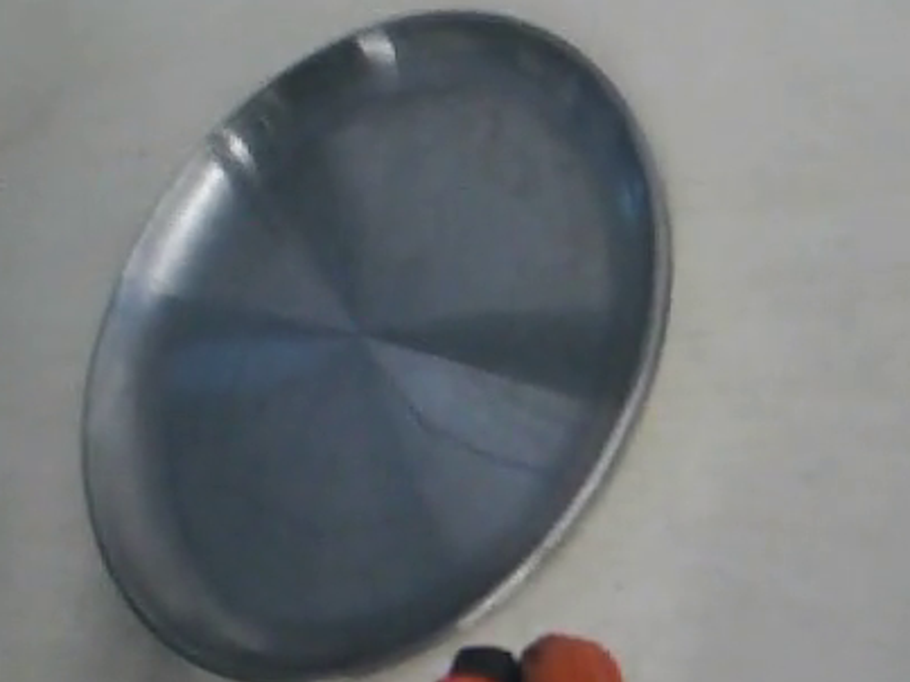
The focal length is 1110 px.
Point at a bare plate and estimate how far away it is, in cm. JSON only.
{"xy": [371, 346], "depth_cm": 42.9}
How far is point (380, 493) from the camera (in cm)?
40.2
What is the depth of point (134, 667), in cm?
43.6
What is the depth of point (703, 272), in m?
0.366
